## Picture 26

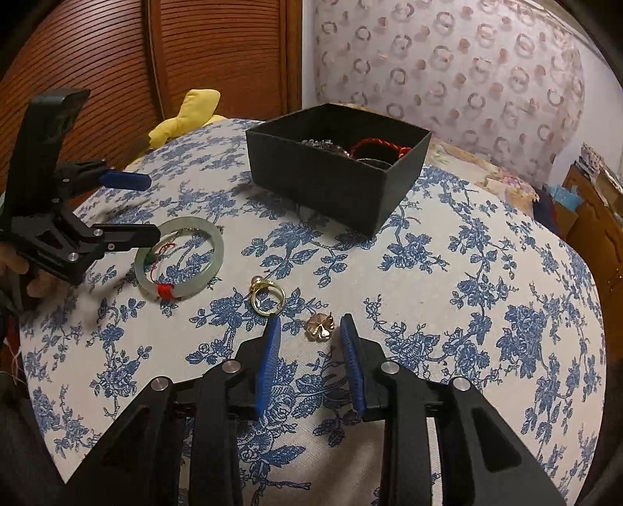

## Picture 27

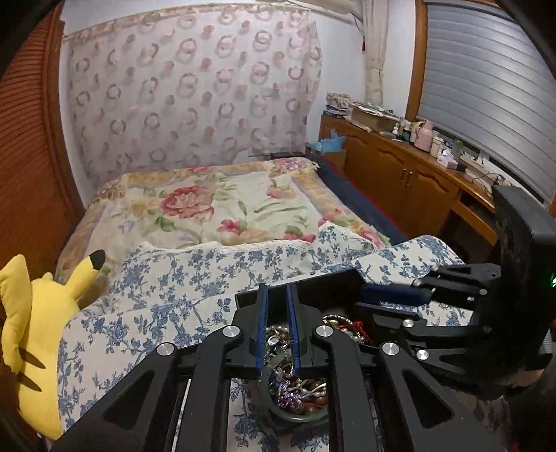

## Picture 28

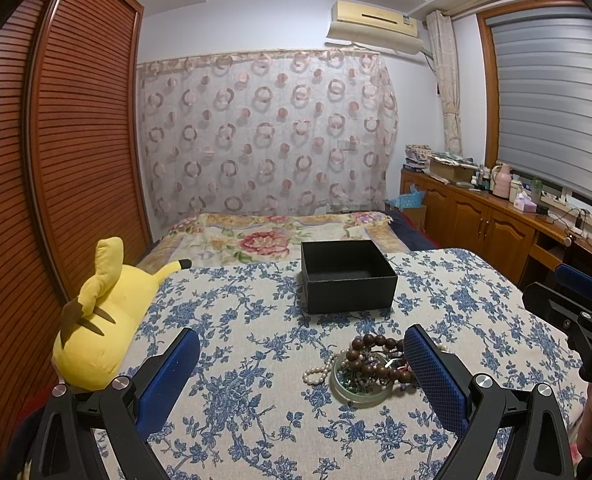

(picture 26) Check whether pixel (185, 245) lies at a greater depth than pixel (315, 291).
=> yes
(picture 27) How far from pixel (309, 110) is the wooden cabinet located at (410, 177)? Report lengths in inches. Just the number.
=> 46.8
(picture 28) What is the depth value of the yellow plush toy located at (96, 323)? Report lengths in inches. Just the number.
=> 16.3
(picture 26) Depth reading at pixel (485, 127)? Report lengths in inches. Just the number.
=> 49.3
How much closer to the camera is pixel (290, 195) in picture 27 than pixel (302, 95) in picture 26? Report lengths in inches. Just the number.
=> 33.3
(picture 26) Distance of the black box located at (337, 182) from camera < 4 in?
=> no
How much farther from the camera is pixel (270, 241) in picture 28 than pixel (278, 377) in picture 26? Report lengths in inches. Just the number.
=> 46.6
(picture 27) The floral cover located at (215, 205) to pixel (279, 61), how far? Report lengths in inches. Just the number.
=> 59.5
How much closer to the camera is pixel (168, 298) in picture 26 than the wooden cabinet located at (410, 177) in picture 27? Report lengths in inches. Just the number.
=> 41.9
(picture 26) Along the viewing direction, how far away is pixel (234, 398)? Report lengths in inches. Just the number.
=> 2.6
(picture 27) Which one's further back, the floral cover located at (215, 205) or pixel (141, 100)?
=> pixel (141, 100)
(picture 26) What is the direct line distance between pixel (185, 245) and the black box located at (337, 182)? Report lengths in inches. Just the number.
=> 4.9
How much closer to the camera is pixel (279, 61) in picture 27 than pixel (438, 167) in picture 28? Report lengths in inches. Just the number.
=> 12.6
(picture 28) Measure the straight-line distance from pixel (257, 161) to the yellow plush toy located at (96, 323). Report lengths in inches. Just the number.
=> 74.2
